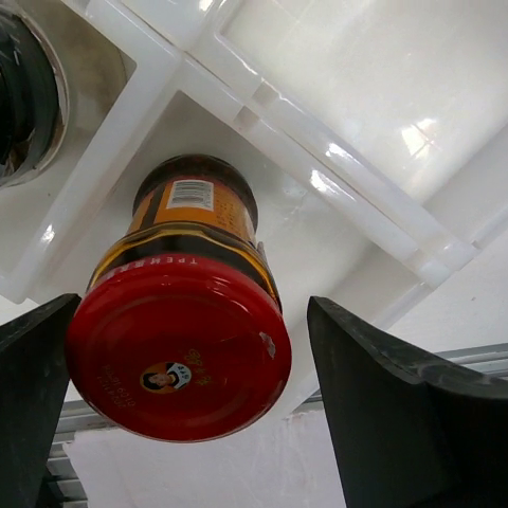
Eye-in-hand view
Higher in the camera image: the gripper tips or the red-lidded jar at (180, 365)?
In the camera image, the gripper tips appear higher than the red-lidded jar at (180, 365).
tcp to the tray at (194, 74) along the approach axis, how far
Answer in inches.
2.1in in the pointing direction.
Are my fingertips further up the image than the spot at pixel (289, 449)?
Yes.
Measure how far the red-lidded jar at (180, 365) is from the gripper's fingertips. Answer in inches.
It measures 1.4in.
